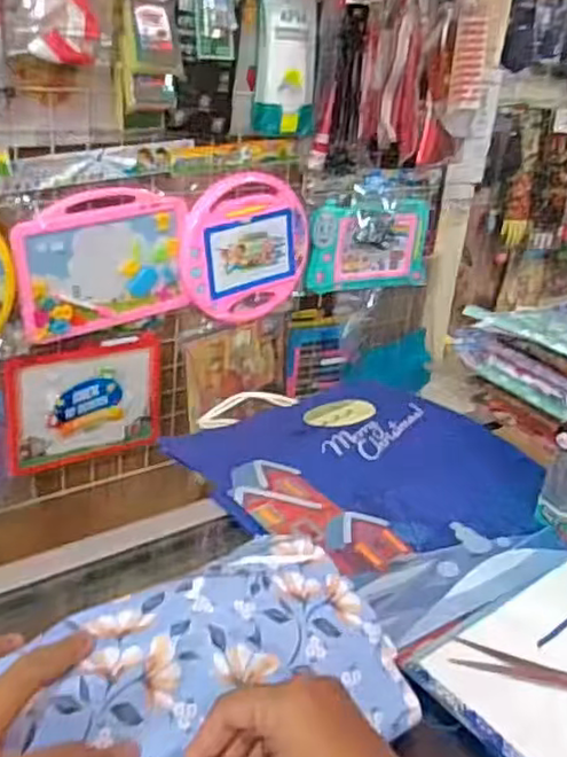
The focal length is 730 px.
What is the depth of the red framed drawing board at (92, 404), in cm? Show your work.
Edges: (5, 420), (160, 388)
True span: about 29.2 cm
Span in pixels = sqrt((160 - 5)^2 + (420 - 388)^2) = 158 px
Distance from the camera = focal length * true span / span in pixels = 730 * 29.2 / 158 = 134.9 cm
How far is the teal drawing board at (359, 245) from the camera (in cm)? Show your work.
Edges: (309, 245), (426, 245)
True span: about 24.8 cm
Span in pixels = 426 - 309 = 117 px
Distance from the camera = focal length * true span / span in pixels = 730 * 24.8 / 117 = 154.7 cm
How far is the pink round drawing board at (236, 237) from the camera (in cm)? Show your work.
Edges: (244, 171), (244, 323)
True span: about 29.0 cm
Span in pixels = 323 - 171 = 152 px
Distance from the camera = focal length * true span / span in pixels = 730 * 29.0 / 152 = 139.3 cm
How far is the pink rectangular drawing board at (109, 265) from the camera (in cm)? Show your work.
Edges: (14, 265), (180, 265)
True span: about 28.3 cm
Span in pixels = 180 - 14 = 166 px
Distance from the camera = focal length * true span / span in pixels = 730 * 28.3 / 166 = 124.5 cm
